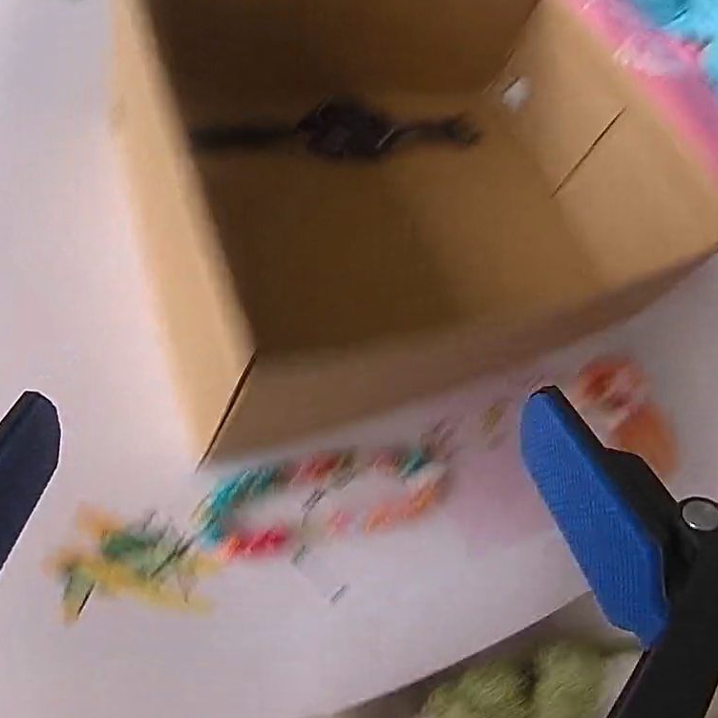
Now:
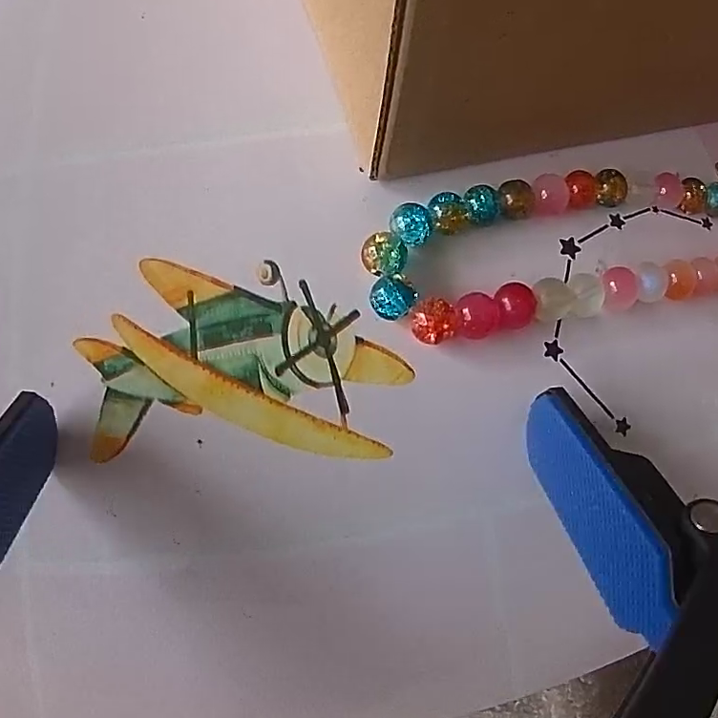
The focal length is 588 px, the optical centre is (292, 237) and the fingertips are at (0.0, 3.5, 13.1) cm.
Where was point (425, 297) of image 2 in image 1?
[230, 533]
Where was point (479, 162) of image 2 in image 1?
[265, 451]
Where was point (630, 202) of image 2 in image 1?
[352, 473]
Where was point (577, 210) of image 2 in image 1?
[319, 479]
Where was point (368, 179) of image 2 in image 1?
[199, 463]
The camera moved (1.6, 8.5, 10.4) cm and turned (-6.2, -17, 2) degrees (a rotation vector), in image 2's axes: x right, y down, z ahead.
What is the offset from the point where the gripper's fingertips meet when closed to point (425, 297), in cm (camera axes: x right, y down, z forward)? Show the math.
In image 1: (230, 533)
Lens distortion: too large to triangulate
Depth by eye ≈ 12.5 cm
Right of the camera = (x - centre x) * depth / focal length = (425 - 292) * 12.5 / 588 = 2.8 cm
Down from the camera = (y - centre y) * depth / focal length = (297 - 237) * 12.5 / 588 = 1.3 cm
Offset = (right, down, depth) - fingertips = (2.8, 1.3, 12.5) - (0.0, 3.5, 13.1) = (2.8, -2.2, -0.6) cm
Between the fingers? no
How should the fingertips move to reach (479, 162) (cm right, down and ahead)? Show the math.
In image 1: (265, 451)
Lens distortion: too large to triangulate
Depth by eye ≈ 14.0 cm
Right of the camera ≈ 4.7 cm
Down from the camera ≈ -1.9 cm
Offset = (right, down, depth) - fingertips = (4.7, -1.9, 14.0) - (0.0, 3.5, 13.1) = (4.7, -5.4, 0.9) cm
Between the fingers? no
